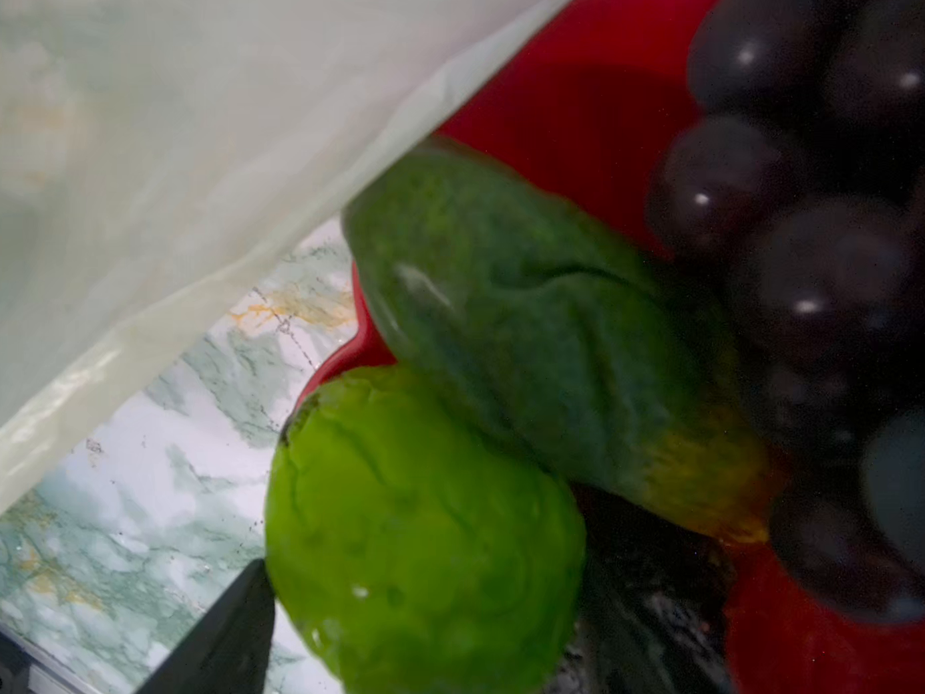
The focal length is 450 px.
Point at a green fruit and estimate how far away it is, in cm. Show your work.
Position in the image: (424, 538)
Edges: (274, 459), (555, 664)
Size in pixels = √((555 − 274)² + (664 − 459)²) = 348 px
Actual size ≈ 6.2 cm
Distance from the camera = focal length × actual size / size in pixels = 450 × 6.2 / 348 = 8.0 cm
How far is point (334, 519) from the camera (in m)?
0.077
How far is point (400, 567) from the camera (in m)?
0.073
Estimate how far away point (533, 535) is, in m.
0.079
